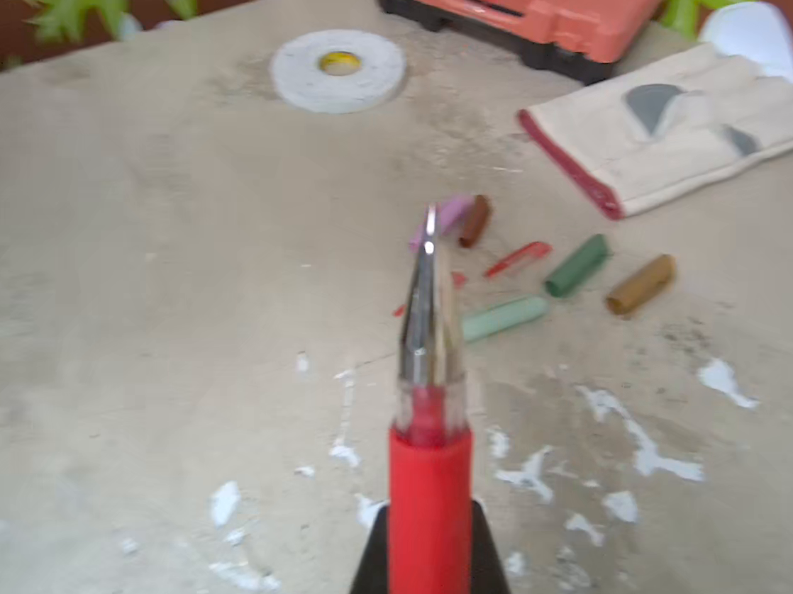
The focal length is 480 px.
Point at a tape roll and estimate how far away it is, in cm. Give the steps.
Position in the image: (359, 56)
Endpoints: (271, 71), (403, 71)
Size in the image = 403 − 271 = 132 px
Real size ≈ 12.0 cm
Distance from the camera = focal length × real size ÷ size in the image = 480 × 12.0 ÷ 132 = 43.6 cm
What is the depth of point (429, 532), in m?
0.056
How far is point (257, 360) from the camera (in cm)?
27.0
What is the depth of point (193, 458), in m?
0.238
